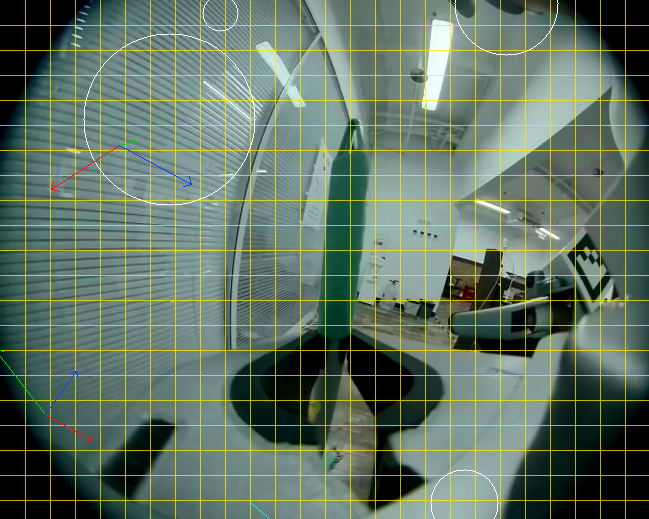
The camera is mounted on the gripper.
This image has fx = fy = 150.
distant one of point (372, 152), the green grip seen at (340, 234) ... point (372, 152)
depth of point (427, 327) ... 2.03 m
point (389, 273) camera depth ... 2.71 m
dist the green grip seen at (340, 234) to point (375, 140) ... 3.57 m
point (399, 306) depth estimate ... 2.68 m
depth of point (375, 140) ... 2.62 m
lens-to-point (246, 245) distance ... 0.67 m
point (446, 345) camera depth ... 1.53 m
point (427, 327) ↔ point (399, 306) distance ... 0.71 m
